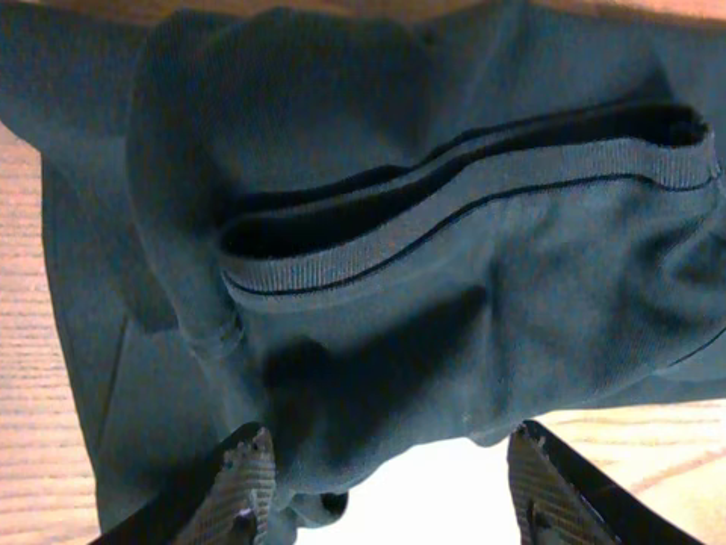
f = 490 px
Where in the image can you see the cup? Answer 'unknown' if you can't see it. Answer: unknown
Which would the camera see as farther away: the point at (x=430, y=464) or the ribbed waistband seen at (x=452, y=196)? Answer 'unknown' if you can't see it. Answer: the point at (x=430, y=464)
